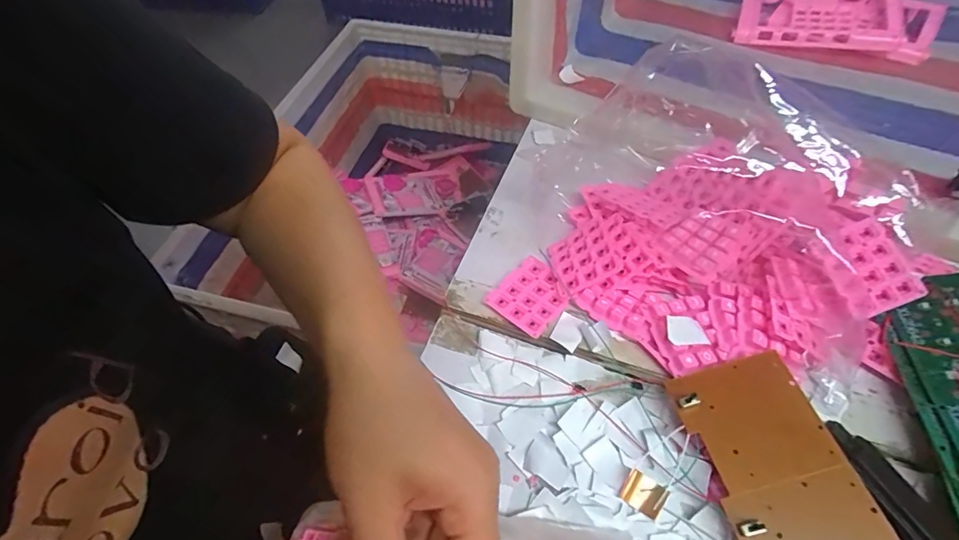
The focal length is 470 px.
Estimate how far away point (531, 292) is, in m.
0.35
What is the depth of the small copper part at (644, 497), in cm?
29.0
